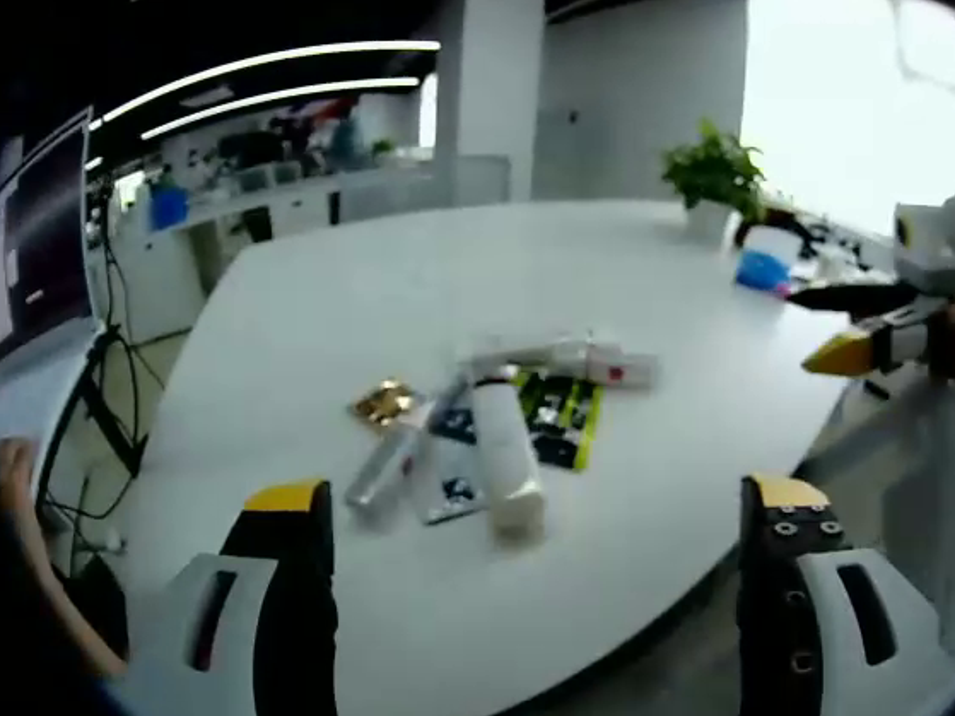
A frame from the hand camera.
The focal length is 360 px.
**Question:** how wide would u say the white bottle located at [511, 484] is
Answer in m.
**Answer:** My estimate is 0.04 m.

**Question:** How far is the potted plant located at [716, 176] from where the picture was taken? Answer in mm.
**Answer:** I'd estimate 879 mm.

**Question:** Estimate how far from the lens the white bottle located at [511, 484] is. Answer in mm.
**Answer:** Its depth is about 225 mm.

